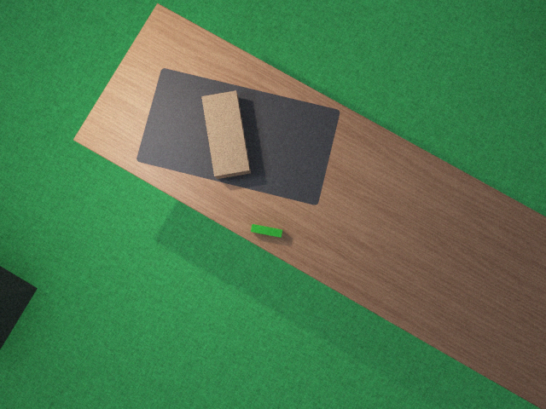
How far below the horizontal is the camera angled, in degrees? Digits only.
86
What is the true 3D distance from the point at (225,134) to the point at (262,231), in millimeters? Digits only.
321
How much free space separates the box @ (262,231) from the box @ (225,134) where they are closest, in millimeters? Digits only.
162
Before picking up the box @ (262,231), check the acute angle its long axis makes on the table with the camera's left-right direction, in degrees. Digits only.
11
